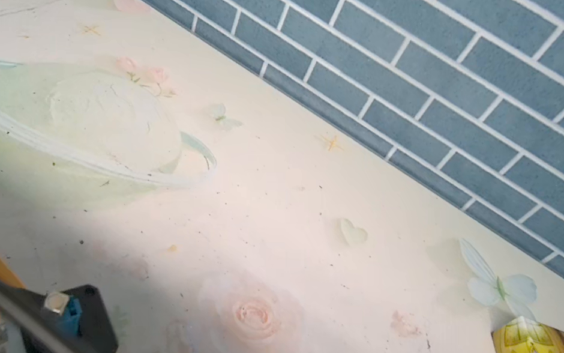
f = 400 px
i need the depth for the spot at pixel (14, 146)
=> Maybe 35.0 cm.
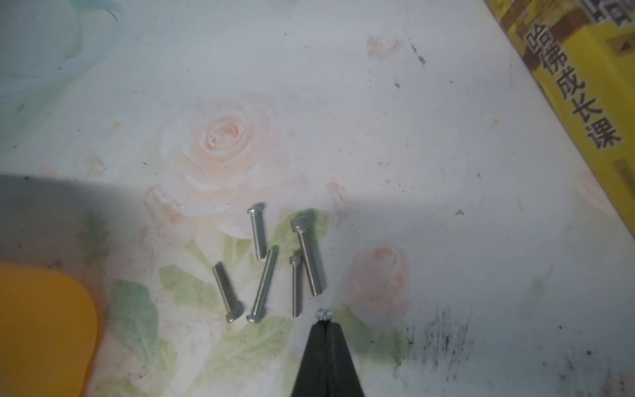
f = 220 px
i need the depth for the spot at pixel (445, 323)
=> Maybe 14.4 cm.
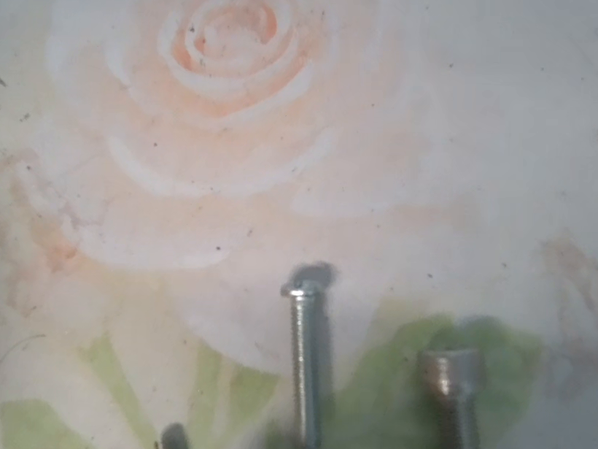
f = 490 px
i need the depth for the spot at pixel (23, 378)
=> Maybe 11.1 cm.
